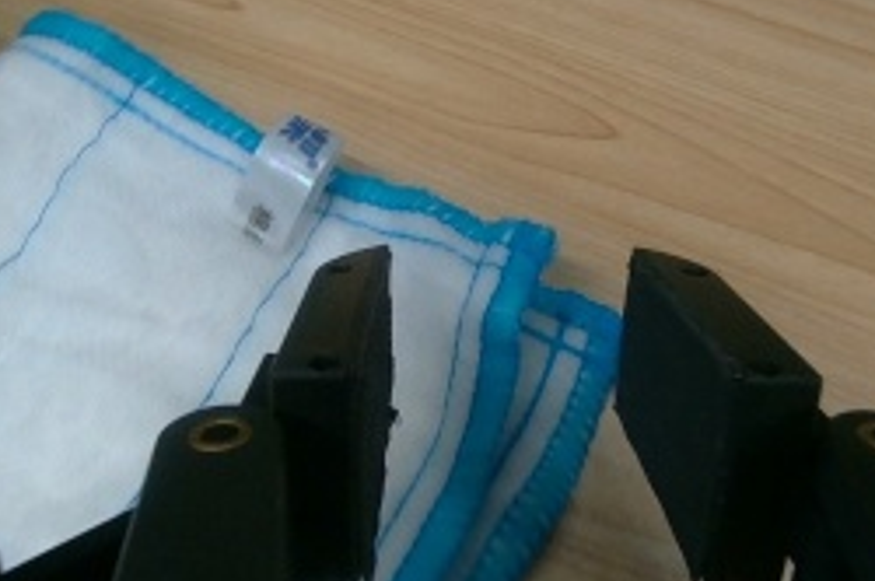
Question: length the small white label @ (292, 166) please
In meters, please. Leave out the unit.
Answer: 0.023

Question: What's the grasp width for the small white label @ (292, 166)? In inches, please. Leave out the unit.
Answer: 0.5

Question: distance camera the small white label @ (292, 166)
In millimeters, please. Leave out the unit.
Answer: 136

